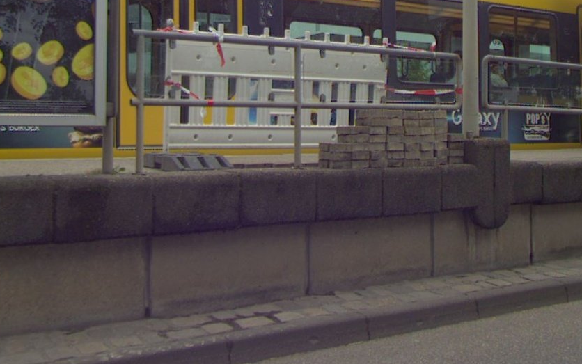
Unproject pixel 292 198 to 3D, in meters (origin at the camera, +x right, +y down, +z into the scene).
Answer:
(0.00, 0.10, 4.81)

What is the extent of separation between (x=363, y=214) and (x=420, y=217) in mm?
587

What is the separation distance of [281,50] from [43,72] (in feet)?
7.43

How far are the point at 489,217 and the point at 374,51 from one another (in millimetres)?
1669

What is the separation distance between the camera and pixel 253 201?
4.60m

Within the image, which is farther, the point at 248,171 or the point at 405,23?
the point at 405,23

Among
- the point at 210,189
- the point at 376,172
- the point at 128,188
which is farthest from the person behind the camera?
the point at 376,172

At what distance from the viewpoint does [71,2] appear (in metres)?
4.10

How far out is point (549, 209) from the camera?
6478 millimetres

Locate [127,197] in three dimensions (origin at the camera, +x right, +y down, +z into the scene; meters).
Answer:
(-0.98, 0.08, 4.12)

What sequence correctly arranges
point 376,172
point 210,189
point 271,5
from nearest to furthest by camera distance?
point 210,189
point 376,172
point 271,5

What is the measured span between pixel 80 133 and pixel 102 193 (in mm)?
2597

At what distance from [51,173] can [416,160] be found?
2814mm

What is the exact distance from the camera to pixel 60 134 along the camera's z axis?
21.1 ft

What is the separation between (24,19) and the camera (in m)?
3.93

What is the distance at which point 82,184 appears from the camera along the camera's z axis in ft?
13.0

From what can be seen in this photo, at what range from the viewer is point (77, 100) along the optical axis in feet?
13.6

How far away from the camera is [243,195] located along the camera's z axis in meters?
4.57

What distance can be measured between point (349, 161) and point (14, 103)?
2.37 meters

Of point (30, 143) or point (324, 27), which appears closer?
point (324, 27)

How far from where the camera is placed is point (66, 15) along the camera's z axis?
13.3 ft

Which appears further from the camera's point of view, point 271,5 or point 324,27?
point 271,5

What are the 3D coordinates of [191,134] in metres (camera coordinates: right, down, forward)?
(-0.80, -0.37, 5.45)
